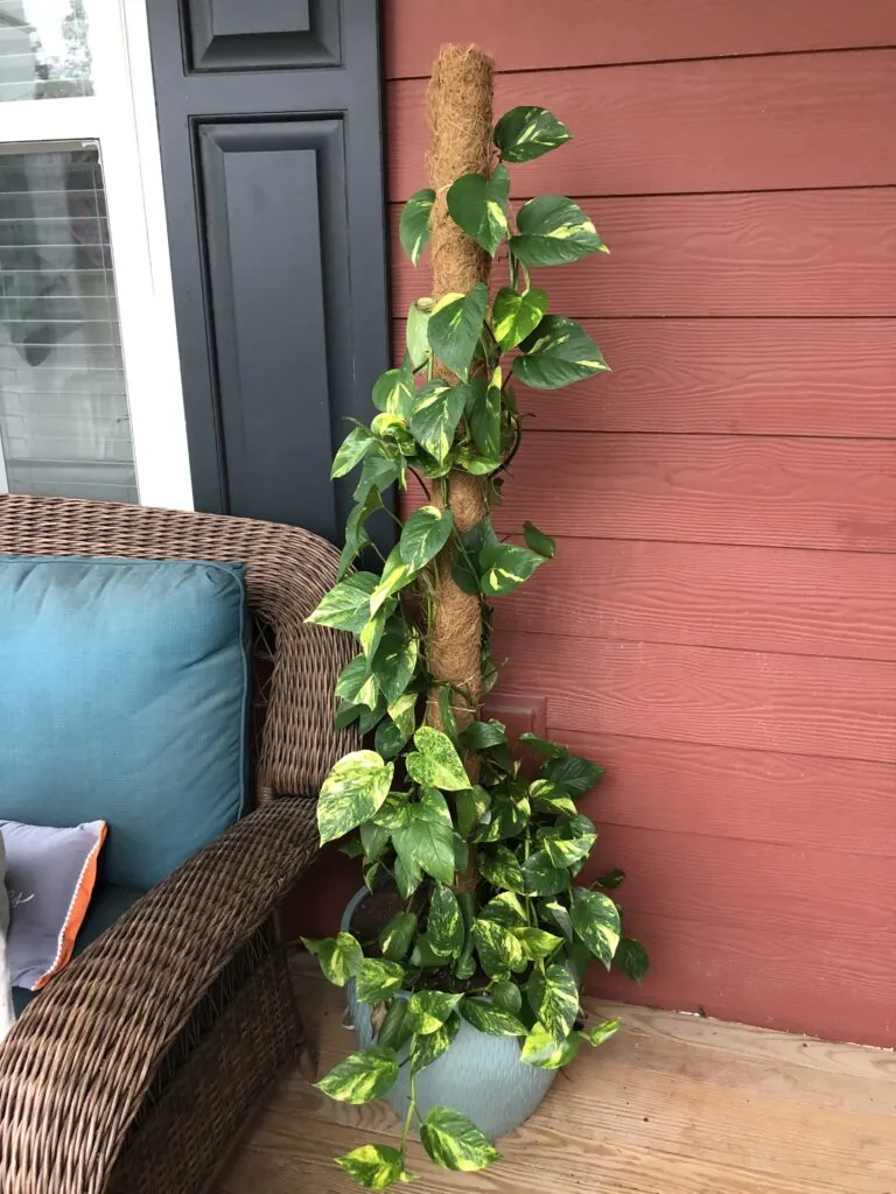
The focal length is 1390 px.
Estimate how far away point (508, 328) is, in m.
1.97
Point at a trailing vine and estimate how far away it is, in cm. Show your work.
Location: (424, 725)
Edges: (448, 1167), (506, 114)
Span in the image = sqrt((506 - 448)**2 + (1167 - 114)**2) = 1055 px
Physical span ~ 164.4 cm
Distance from the camera = focal length * physical span / span in the image = 1390 * 164.4 / 1055 = 216.6 cm
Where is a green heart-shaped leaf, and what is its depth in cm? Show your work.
Location: (558, 355)
Edges: (513, 363), (597, 348)
Span in the image = sqrt((597 - 513)**2 + (363 - 348)**2) = 85 px
Physical span ~ 12.4 cm
Distance from the camera = focal length * physical span / span in the image = 1390 * 12.4 / 85 = 202.8 cm
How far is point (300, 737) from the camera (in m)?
2.37
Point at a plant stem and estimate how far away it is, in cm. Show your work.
Location: (408, 1110)
Edges: (403, 1166), (414, 1036)
Span in the image = sqrt((414 - 403)**2 + (1166 - 1036)**2) = 130 px
Physical span ~ 20.8 cm
Distance from the camera = focal length * physical span / span in the image = 1390 * 20.8 / 130 = 222.4 cm
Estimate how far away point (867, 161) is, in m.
2.13
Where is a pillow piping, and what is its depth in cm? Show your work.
Location: (76, 911)
Edges: (39, 990), (105, 823)
Span in the image = sqrt((105 - 39)**2 + (990 - 823)**2) = 180 px
Physical span ~ 27.5 cm
Distance from the camera = focal length * physical span / span in the image = 1390 * 27.5 / 180 = 212.4 cm
